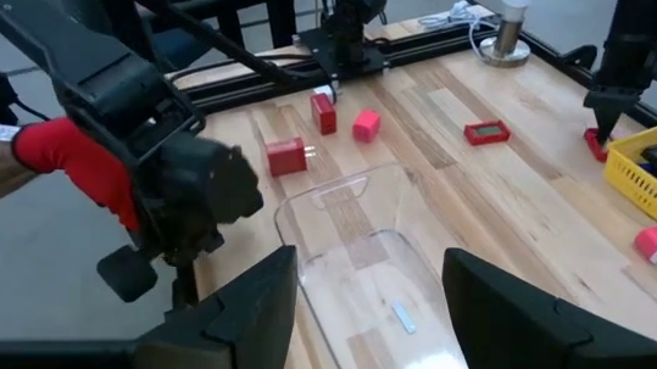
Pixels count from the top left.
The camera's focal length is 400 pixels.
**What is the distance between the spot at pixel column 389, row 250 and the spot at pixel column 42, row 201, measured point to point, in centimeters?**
~199.6cm

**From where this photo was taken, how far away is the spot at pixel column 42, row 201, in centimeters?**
~188.4cm

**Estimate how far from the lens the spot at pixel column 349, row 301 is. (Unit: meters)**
~0.450m

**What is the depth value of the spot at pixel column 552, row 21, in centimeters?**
~288.9cm

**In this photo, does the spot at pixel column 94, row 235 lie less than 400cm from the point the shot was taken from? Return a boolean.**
true

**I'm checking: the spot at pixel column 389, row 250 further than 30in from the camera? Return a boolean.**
false

